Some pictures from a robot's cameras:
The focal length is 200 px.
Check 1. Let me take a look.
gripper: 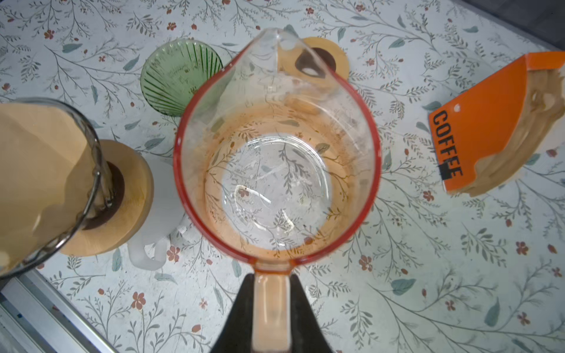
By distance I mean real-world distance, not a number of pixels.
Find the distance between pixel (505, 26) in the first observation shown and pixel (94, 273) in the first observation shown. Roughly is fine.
74 cm
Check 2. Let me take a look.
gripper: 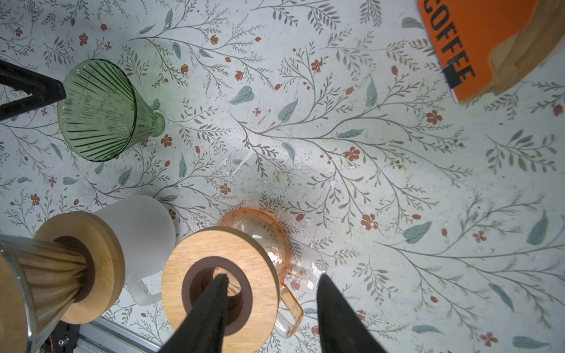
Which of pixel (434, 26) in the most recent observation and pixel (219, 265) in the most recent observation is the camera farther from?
pixel (434, 26) in the most recent observation
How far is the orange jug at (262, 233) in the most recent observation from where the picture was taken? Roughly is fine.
24 cm
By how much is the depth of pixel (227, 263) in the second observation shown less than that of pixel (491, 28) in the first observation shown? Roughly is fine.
19 cm
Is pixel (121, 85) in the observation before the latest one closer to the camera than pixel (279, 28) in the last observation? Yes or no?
no
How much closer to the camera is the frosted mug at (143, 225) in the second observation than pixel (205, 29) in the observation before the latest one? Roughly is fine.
12 cm
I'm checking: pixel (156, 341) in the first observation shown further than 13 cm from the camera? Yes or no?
yes
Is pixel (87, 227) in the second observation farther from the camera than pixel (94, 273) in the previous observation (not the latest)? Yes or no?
no
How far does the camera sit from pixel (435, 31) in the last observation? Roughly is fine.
20 cm
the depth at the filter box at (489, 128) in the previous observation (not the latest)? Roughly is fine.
22 cm
